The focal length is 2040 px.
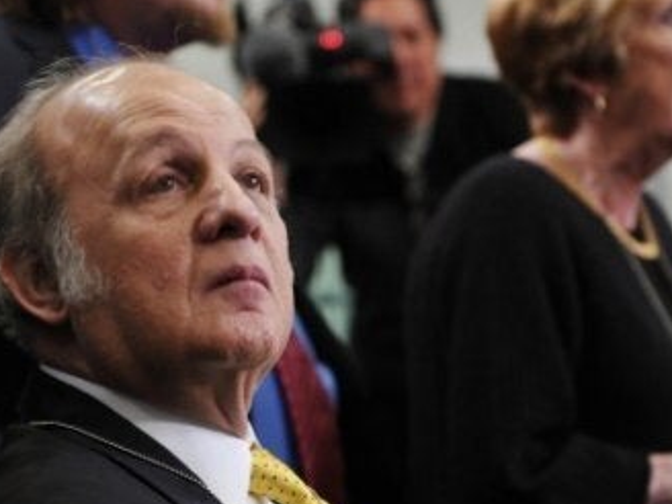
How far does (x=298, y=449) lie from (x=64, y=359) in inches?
20.2

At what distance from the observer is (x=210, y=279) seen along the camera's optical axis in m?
1.59

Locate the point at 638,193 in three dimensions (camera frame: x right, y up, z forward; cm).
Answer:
(37, 7, 251)

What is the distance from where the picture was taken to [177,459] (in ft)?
5.01

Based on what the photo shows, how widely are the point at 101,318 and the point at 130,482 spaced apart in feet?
0.58

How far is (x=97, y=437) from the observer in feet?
4.98

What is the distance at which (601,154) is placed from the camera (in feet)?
8.10

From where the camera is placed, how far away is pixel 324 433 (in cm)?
217

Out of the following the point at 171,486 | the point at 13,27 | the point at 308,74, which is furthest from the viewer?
the point at 308,74

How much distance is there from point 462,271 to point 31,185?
0.75 m

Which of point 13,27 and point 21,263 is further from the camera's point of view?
point 13,27

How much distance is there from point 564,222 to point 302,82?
914 mm

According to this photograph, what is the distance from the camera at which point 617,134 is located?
2468 millimetres

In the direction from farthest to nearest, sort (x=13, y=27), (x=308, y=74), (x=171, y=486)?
(x=308, y=74), (x=13, y=27), (x=171, y=486)

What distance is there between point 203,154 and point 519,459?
0.70m

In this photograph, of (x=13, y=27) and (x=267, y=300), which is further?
(x=13, y=27)

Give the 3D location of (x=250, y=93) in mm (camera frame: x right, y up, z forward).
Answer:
(-127, 238, 3062)

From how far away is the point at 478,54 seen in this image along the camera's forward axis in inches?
213

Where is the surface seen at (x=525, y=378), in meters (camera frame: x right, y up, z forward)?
(0.21, -0.14, 2.21)

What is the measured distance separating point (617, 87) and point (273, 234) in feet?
2.95

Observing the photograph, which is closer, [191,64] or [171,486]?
[171,486]

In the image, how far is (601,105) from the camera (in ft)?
8.07

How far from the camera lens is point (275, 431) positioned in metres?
2.07
